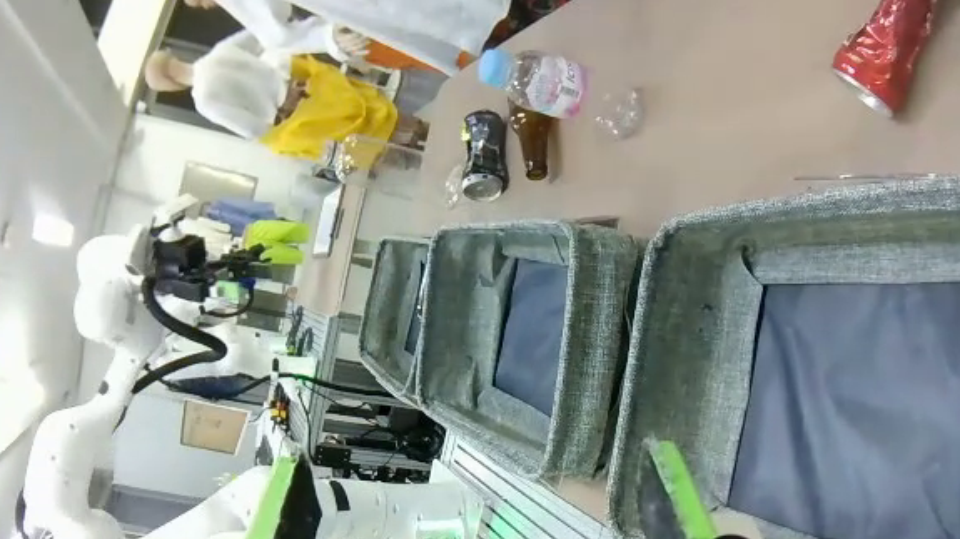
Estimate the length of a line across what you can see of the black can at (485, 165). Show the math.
Real size ~ 13.2 cm
Opposite edges: (485, 110), (485, 201)
Size in pixels = 201 - 110 = 91 px
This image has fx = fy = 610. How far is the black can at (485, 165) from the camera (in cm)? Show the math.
Distance from the camera = focal length * real size / size in pixels = 610 * 13.2 / 91 = 88.5 cm
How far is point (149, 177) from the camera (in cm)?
542.1
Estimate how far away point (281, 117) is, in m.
2.44
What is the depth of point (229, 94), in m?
2.31
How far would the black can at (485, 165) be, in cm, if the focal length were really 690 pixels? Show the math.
Distance from the camera = focal length * real size / size in pixels = 690 * 13.2 / 91 = 100.1 cm
